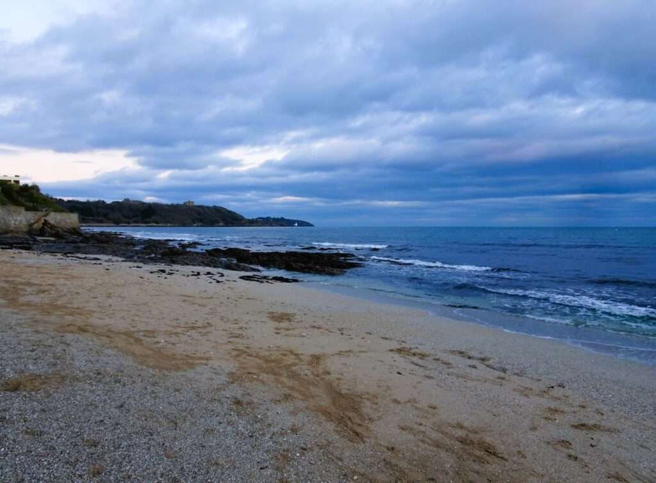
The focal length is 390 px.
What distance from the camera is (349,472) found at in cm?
301

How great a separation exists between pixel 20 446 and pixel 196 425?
1223mm

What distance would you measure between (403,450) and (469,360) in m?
3.54

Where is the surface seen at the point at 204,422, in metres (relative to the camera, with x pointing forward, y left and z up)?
(3.48, 1.09, -1.60)

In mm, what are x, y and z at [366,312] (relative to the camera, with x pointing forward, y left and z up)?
(10555, -1022, -1906)

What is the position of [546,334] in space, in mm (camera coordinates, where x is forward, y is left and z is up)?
(9234, -5131, -2194)

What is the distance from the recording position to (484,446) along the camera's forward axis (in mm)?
3625

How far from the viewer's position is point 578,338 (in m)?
9.00

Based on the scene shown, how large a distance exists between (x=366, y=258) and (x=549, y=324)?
65.7 feet

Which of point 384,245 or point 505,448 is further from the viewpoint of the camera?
point 384,245

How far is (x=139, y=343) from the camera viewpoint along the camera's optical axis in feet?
18.2

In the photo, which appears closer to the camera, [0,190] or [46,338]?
[46,338]

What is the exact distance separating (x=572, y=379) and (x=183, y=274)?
13.6 metres

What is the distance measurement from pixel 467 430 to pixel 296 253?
81.5ft

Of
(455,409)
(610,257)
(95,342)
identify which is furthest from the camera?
(610,257)

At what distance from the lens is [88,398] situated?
3598mm

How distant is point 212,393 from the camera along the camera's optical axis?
4090 mm

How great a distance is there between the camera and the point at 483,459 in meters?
3.41

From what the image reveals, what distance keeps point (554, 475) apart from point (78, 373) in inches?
182

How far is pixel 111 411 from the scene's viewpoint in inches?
135

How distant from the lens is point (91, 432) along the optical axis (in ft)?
10.1

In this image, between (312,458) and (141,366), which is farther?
(141,366)

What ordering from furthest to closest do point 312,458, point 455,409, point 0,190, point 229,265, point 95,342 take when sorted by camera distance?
point 0,190 > point 229,265 > point 95,342 > point 455,409 > point 312,458
